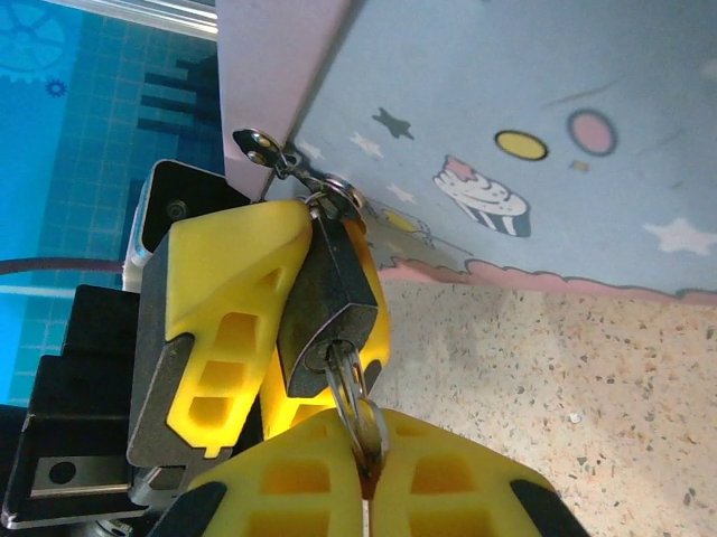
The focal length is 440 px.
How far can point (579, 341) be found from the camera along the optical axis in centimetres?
15.1

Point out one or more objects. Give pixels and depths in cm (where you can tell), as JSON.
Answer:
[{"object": "small dark padlock", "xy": [325, 297], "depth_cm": 9.1}, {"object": "key", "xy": [348, 385], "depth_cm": 8.8}, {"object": "lilac-grey cartoon tin", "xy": [537, 134]}]

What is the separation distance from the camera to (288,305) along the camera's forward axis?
102 mm

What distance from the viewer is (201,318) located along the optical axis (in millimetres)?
93

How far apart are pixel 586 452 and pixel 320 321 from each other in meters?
0.11

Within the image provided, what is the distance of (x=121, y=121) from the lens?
0.72 meters

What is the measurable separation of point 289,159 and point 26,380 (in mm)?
708

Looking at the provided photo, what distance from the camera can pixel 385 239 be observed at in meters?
0.13

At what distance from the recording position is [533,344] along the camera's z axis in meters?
0.17

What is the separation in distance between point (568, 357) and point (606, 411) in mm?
23

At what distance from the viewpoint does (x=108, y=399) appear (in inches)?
5.13

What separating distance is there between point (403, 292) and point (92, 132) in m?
0.65

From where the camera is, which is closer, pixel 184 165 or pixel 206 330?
pixel 206 330

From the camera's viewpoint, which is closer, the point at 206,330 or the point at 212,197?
the point at 206,330

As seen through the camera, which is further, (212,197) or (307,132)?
(212,197)

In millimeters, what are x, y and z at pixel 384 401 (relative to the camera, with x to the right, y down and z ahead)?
(18, 95, 326)

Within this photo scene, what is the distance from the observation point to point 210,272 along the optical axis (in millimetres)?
96

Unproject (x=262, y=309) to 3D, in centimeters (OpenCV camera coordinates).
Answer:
(-2.2, 0.8, 10.0)
